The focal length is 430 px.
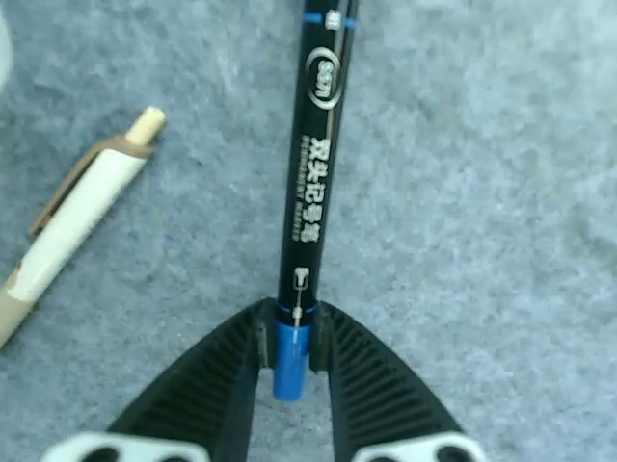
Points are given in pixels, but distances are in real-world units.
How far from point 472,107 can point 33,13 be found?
0.389 ft

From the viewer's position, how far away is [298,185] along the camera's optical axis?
10.8 centimetres

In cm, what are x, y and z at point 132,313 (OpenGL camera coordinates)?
(-6.3, -2.8, -14.7)

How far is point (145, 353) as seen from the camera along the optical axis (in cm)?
15.3

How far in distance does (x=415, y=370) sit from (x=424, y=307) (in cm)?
2.6

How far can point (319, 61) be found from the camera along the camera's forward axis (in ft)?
0.317

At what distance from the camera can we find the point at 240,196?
0.427ft

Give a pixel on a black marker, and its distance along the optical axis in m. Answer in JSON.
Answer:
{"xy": [312, 184], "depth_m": 0.107}

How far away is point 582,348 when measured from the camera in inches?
5.87

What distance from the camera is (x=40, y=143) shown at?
4.92 inches

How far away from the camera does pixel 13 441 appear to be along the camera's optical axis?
0.172 m

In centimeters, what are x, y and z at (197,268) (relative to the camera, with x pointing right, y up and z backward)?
(-4.0, -1.2, -14.0)

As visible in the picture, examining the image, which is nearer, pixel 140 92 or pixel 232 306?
pixel 140 92

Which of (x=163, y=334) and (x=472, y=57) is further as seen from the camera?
(x=163, y=334)

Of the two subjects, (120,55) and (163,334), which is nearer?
(120,55)

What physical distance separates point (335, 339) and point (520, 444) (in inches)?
4.16

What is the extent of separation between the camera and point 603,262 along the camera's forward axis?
136mm

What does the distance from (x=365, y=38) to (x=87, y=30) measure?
0.238ft
